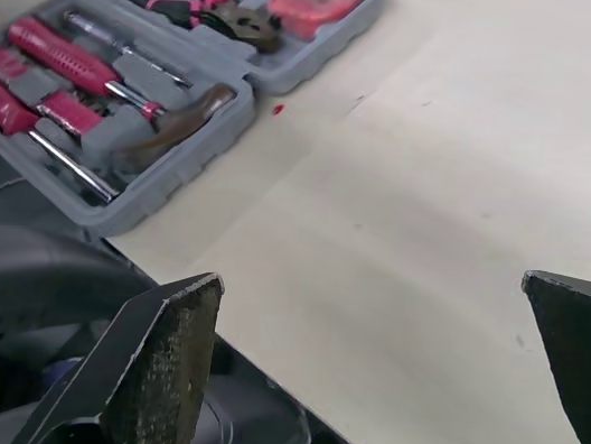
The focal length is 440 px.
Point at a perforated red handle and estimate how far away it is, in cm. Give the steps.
Position in the image: (29, 35)
Edge pixels: (53, 70), (71, 43)
Size in pixels = √((71 - 53)² + (70 - 43)²) = 32 px
Physical size ≈ 2.2 cm
Depth = focal length × physical size / size in pixels = 440 × 2.2 / 32 = 30.3 cm
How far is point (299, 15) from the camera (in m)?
0.280
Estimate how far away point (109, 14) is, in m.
0.306
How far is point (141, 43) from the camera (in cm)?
29.4
